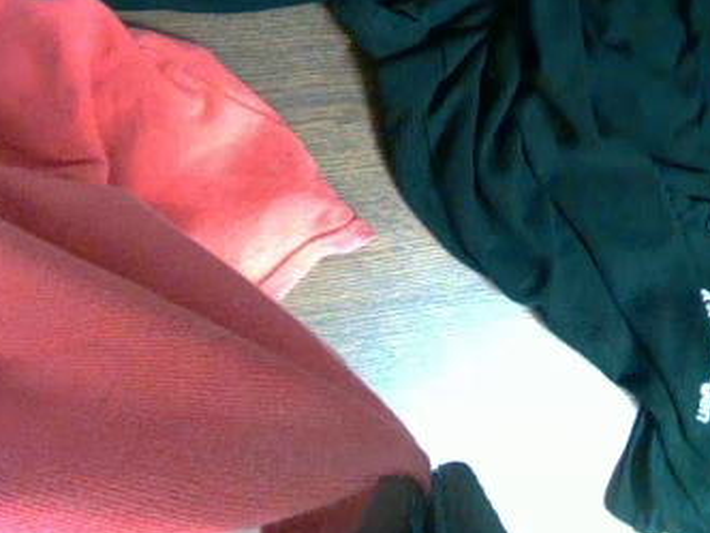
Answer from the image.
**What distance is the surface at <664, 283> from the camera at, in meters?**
~0.41m

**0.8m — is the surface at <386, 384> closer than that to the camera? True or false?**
True

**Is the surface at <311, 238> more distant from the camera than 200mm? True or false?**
True

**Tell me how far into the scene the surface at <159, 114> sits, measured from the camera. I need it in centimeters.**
~32cm

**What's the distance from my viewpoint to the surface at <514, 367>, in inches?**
~16in

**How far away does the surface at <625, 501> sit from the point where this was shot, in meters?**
~0.42m

